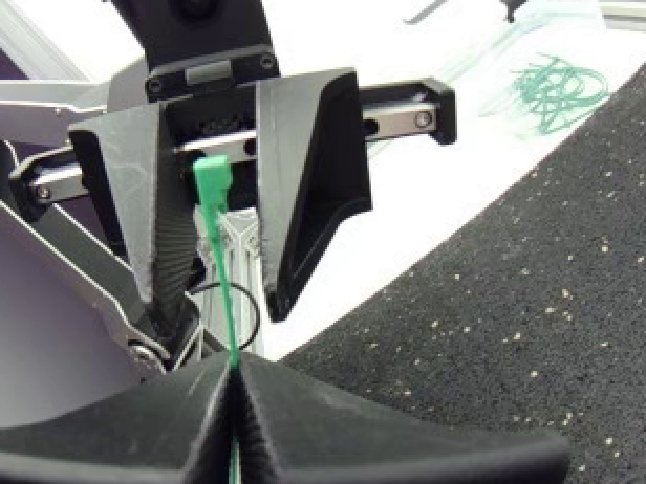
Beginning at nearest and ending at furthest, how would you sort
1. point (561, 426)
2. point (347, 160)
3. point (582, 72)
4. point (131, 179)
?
point (131, 179)
point (347, 160)
point (561, 426)
point (582, 72)

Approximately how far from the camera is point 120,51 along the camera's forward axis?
0.694 m

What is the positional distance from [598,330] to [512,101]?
0.392 m

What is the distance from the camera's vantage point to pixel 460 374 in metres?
0.349

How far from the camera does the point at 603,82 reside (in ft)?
1.535

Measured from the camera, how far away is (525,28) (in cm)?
43.8

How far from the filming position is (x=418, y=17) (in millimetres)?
628

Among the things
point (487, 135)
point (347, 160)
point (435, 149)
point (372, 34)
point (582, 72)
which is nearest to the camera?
point (347, 160)

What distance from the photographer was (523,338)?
1.090 feet

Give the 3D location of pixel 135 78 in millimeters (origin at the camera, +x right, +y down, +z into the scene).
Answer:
(-89, -80, 209)

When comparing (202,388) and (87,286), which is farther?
(87,286)

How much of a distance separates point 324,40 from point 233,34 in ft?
2.123

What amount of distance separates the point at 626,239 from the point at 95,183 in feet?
1.195

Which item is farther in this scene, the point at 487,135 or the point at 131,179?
the point at 487,135

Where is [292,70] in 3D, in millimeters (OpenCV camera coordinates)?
(-45, -287, 762)

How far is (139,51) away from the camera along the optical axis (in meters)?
0.701

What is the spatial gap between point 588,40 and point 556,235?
0.243 meters

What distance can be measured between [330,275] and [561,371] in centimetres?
35.8

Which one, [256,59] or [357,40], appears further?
[357,40]

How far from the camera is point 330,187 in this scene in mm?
159

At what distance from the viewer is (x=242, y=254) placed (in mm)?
768

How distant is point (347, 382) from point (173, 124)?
1.065 ft

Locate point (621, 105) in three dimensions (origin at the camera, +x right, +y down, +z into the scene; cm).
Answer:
(32.9, -14.1, 42.7)
